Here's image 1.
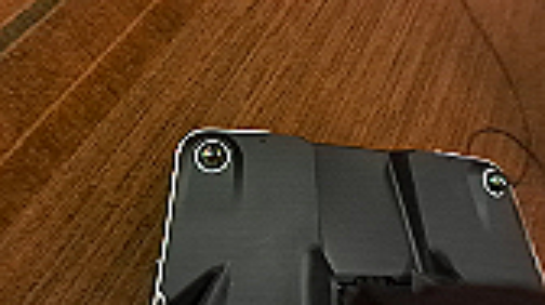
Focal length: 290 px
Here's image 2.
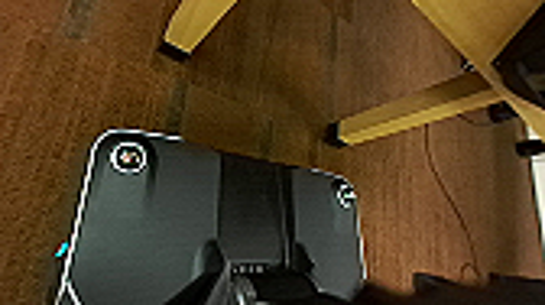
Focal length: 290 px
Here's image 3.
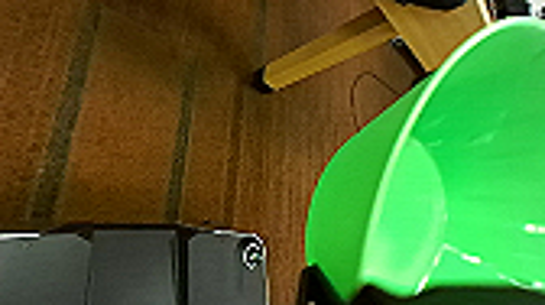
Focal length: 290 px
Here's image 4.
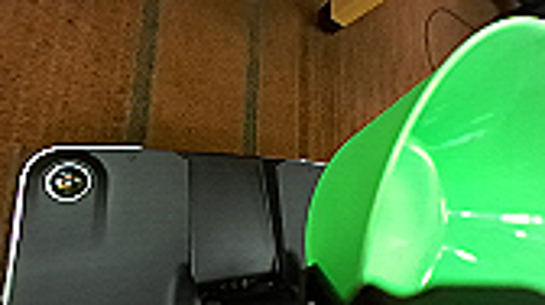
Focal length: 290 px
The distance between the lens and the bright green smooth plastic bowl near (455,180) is 175 mm.
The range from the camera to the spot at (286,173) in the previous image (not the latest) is 1327 mm.
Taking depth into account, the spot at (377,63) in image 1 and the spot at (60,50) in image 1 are 909 mm apart.
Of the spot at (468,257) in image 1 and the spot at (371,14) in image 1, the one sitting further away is the spot at (371,14) in image 1.
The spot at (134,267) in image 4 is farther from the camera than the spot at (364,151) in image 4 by 311 mm.
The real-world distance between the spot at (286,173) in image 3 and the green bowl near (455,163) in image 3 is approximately 1151 mm.
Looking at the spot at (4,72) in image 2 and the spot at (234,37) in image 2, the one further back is the spot at (234,37) in image 2.
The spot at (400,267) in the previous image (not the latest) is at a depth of 176 mm.
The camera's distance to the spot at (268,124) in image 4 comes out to 970 mm.
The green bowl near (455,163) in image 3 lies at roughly 180 mm from the camera.
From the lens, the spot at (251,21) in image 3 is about 1293 mm away.
